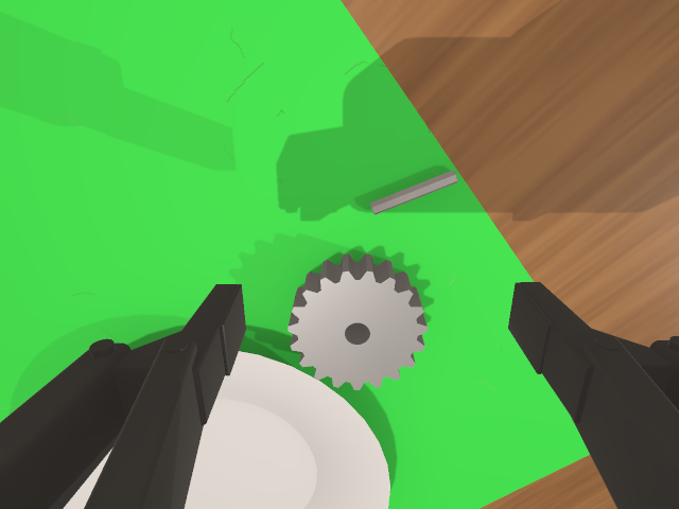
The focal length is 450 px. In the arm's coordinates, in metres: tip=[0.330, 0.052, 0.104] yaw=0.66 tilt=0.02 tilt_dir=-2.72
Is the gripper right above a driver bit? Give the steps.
Driver bit: pixel (414, 192)
Where the gripper would land: (368, 233)
Gap right in the image ≈ 0.016 m
Gap up in the image ≈ 0.018 m
Image right, in the arm's axes = (cos(yaw), sin(yaw)) = (cos(0.66), sin(0.66)) = (0.790, 0.613)
Image up, in the arm's axes = (-sin(yaw), cos(yaw)) = (-0.613, 0.790)
Move = gap right * image right + gap up * image up = 0.016 * (0.790, 0.613) + 0.018 * (-0.613, 0.790) = (0.002, 0.024) m
Goal = tip + move = (0.330, 0.052) + (0.002, 0.024) = (0.332, 0.076) m
Distance to move = sqrt(0.002^2 + 0.024^2) = 0.024 m
Lined up (within 0.02 m)? 0.024 >= 0.02, so no
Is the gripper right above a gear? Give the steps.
Gear: pixel (357, 304)
Where the gripper would land: (368, 233)
Gap right in the image ≈ -0.005 m
Gap up in the image ≈ -0.024 m
Image right, in the arm's axes = (cos(yaw), sin(yaw)) = (cos(0.66), sin(0.66)) = (0.790, 0.613)
Image up, in the arm's axes = (-sin(yaw), cos(yaw)) = (-0.613, 0.790)
Move = gap right * image right + gap up * image up = -0.005 * (0.790, 0.613) + (-0.024) * (-0.613, 0.790) = (0.011, -0.022) m
Goal = tip + move = (0.330, 0.052) + (0.011, -0.022) = (0.341, 0.030) m
Distance to move = sqrt(0.011^2 + (-0.022)^2) = 0.025 m
Lined up (within 0.02 m)? 0.025 >= 0.02, so no
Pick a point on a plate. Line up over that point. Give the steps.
Plate: pixel (280, 446)
Where the gripper would land: (368, 233)
Gap right in the image ≈ -0.041 m
Gap up in the image ≈ -0.110 m
Image right, in the arm's axes = (cos(yaw), sin(yaw)) = (cos(0.66), sin(0.66)) = (0.790, 0.613)
Image up, in the arm's axes = (-sin(yaw), cos(yaw)) = (-0.613, 0.790)
Move = gap right * image right + gap up * image up = -0.041 * (0.790, 0.613) + (-0.110) * (-0.613, 0.790) = (0.035, -0.112) m
Goal = tip + move = (0.330, 0.052) + (0.035, -0.112) = (0.365, -0.060) m
Distance to move = sqrt(0.035^2 + (-0.112)^2) = 0.117 m
Already lined up (within 0.02 m)? 0.117 >= 0.02, so no
